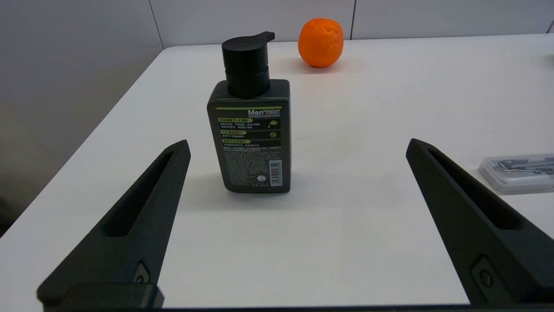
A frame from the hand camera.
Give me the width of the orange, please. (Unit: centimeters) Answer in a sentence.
The estimated width of the orange is 7.3 centimetres.

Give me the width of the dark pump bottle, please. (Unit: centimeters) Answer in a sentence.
The estimated width of the dark pump bottle is 6.3 centimetres.

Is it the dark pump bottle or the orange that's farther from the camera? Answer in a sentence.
Of the dark pump bottle and the orange, the more distant from the viewpoint is the orange.

